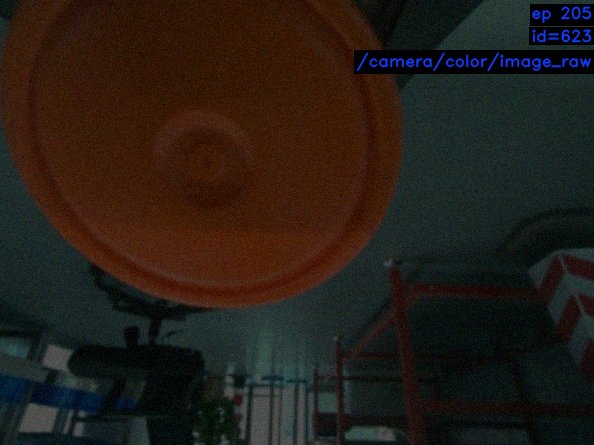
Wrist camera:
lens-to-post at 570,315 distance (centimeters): 119.4
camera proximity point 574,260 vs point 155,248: point 155,248
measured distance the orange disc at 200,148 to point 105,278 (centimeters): 205.5
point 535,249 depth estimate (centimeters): 132.0
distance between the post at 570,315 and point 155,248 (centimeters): 149.2
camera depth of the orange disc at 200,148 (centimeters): 6.6
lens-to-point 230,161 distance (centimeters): 6.8
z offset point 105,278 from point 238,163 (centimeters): 180.5
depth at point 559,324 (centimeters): 125.6
